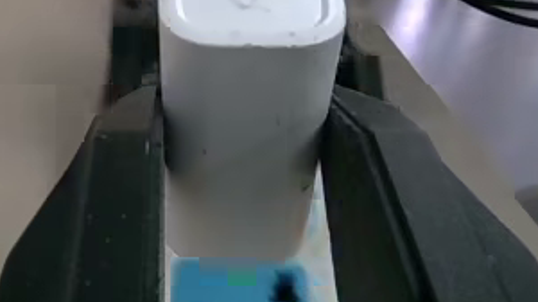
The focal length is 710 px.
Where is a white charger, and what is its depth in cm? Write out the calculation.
Position in the image: (251, 6)
Endpoints: (162, 71), (334, 71)
Apparent span = 334 - 162 = 172 px
Actual span ≈ 2.1 cm
Distance = focal length * actual span / apparent span = 710 * 2.1 / 172 = 8.7 cm
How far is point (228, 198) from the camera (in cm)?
10.0
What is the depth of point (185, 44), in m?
0.083
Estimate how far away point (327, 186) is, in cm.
9.4
